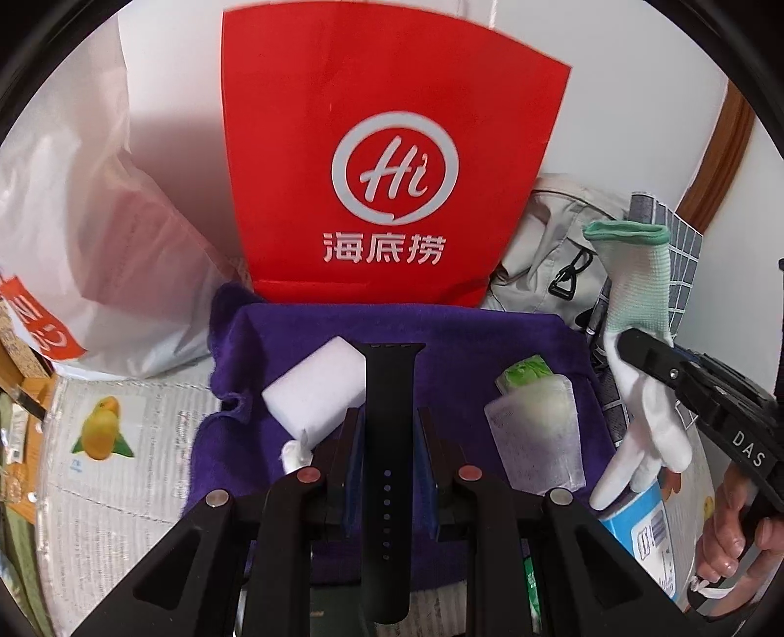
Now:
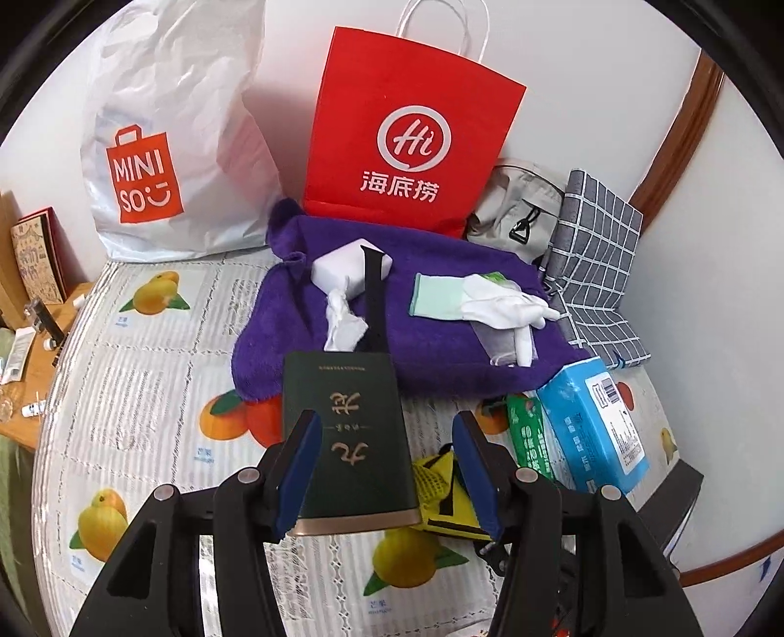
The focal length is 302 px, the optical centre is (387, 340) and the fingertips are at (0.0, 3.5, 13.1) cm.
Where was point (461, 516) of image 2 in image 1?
out of view
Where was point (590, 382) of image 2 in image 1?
[637, 530]
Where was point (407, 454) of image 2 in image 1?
out of view
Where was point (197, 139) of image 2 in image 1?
[50, 274]
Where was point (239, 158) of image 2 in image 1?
[126, 265]
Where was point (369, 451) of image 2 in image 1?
out of view
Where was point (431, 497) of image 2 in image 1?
out of view
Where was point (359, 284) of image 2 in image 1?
[330, 419]
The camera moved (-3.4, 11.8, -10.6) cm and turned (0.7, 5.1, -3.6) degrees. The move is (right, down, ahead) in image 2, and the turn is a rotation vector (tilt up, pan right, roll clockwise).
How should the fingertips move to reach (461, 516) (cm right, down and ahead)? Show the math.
Match in image 1: out of view, so can't triangulate
Depth by eye ~ 19.3 cm
Right of the camera ~ 5.5 cm
Down from the camera ~ 13.1 cm
Offset = (right, down, depth) - fingertips = (5.5, 13.1, 19.3) - (0.0, 3.5, 13.1) = (5.5, 9.6, 6.2) cm
Is that point where the fingertips would close? no
